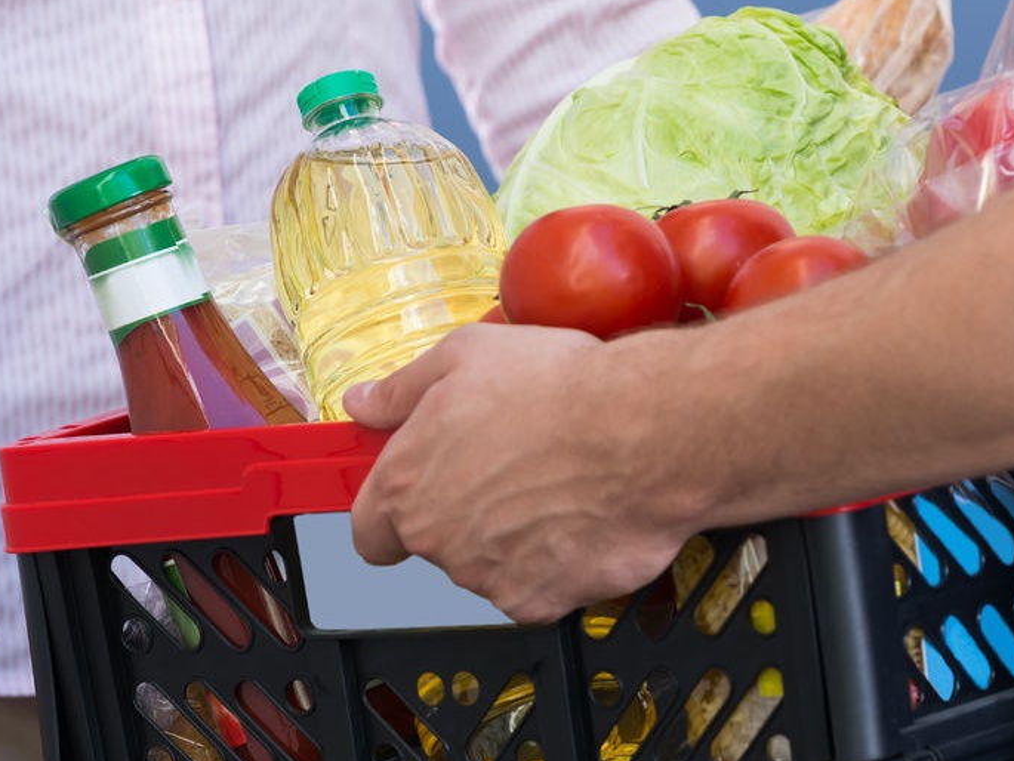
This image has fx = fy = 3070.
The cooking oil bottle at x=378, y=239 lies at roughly 1.251 m from the camera.
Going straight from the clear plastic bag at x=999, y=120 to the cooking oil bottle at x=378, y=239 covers 0.256 m.
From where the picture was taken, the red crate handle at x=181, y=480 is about 1.105 m away.
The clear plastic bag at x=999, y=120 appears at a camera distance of 1.235 m.
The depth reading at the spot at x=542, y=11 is 1.580 m.
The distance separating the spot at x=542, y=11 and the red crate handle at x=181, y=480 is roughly 0.549 m.
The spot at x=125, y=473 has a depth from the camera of 1.112 m.
